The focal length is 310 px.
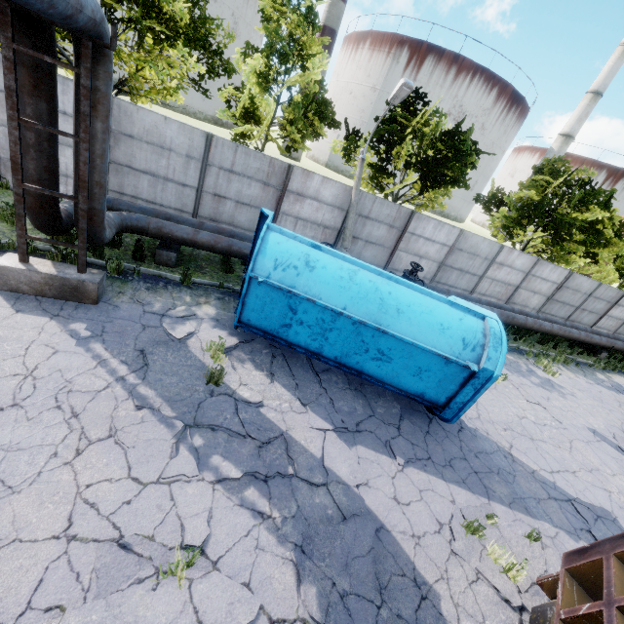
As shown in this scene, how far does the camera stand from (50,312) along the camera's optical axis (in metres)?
6.30

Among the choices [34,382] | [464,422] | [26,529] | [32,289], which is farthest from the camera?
[464,422]

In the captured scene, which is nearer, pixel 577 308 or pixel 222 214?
pixel 222 214

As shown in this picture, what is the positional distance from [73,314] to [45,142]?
10.8 ft

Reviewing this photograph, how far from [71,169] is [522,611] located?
50.0ft

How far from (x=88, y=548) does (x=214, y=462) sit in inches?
67.2

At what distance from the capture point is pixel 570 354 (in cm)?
1641

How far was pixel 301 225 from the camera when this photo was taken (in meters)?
12.9

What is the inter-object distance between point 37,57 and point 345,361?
7504mm

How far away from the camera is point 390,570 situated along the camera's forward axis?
448 cm

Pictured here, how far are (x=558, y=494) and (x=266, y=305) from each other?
790 centimetres

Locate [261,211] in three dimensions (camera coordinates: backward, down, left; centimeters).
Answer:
(-775, -251, 125)

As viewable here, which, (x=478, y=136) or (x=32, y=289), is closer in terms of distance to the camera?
(x=32, y=289)

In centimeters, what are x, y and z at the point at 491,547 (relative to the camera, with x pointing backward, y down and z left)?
(-525, 397, -303)

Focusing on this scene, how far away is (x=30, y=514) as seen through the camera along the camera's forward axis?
3611 mm

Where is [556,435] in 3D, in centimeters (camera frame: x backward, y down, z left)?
(-931, 368, -729)

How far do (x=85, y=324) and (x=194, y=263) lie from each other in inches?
174

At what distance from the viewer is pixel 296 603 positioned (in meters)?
3.79

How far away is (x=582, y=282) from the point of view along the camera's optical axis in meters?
18.7

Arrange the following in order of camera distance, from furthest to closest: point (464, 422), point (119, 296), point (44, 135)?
point (464, 422)
point (119, 296)
point (44, 135)

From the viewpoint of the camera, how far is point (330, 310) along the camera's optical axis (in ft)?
21.5

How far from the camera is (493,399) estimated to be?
9.81 m
